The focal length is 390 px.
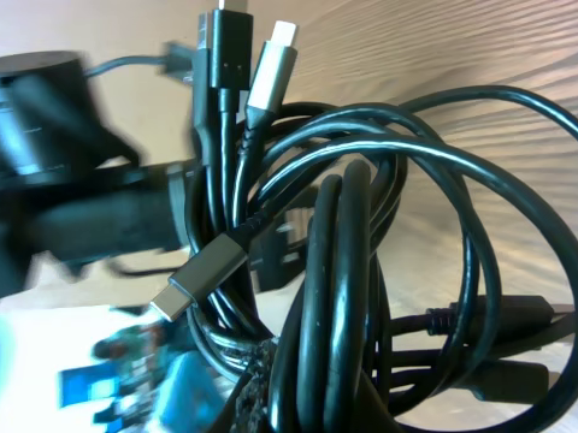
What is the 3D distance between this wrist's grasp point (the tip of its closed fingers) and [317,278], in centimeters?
3.2

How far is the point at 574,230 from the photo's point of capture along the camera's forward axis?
0.658 ft

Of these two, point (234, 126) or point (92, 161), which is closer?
point (234, 126)

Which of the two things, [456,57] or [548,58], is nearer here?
[548,58]

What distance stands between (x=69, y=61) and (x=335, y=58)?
10.90 inches

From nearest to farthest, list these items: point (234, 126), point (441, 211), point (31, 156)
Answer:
point (234, 126), point (31, 156), point (441, 211)

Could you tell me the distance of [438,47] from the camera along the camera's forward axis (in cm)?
28.9

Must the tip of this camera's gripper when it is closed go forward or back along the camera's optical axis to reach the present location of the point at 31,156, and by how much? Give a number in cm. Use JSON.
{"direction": "forward", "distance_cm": 11.3}

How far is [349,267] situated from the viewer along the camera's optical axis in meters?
0.071

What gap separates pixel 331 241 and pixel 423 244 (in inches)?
9.55

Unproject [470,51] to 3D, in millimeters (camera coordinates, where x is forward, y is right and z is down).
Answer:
(263, 127, -116)

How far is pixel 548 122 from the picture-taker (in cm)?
21.4

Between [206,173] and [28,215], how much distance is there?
14.5 centimetres

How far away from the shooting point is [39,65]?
0.200 metres

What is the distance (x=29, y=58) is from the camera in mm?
219

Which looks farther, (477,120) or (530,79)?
(477,120)

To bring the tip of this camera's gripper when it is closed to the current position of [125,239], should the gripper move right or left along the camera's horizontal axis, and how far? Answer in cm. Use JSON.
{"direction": "left", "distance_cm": 10.4}

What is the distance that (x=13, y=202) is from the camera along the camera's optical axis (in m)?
0.222

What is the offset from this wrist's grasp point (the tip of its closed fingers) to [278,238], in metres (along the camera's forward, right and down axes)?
(0.134, -0.012, -0.021)

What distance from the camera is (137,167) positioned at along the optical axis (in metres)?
0.252

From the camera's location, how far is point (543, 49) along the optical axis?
21.7 centimetres

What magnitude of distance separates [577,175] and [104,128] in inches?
10.57

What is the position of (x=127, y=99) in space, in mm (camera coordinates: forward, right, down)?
(820, -329, -240)

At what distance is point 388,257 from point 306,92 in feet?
0.788

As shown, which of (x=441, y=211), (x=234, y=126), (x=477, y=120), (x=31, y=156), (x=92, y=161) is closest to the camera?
(x=234, y=126)

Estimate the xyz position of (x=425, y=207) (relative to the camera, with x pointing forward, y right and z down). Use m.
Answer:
(0.299, 0.107, -0.007)

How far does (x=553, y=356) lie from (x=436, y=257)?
9.7 cm
